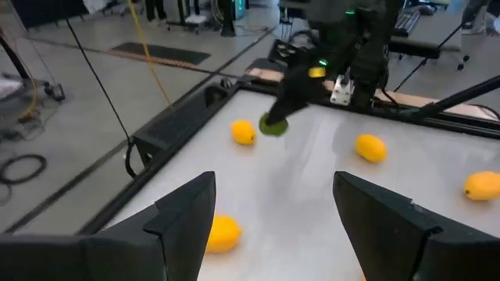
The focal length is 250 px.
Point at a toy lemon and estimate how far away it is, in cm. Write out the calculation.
Location: (224, 231)
Endpoints: (220, 252), (229, 217)
Span in the image = sqrt((229 - 220)^2 + (252 - 217)^2) = 36 px
Real span ≈ 5.3 cm
Distance from the camera = focal length * real span / span in the image = 250 * 5.3 / 36 = 36.8 cm
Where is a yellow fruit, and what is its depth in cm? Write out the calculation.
Location: (369, 144)
Endpoints: (356, 138), (385, 158)
Span in the image = sqrt((385 - 356)^2 + (158 - 138)^2) = 35 px
Real span ≈ 7.0 cm
Distance from the camera = focal length * real span / span in the image = 250 * 7.0 / 35 = 50.0 cm
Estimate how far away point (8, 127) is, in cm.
203.8
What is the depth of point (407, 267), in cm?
6.3
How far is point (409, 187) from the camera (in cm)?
48.7
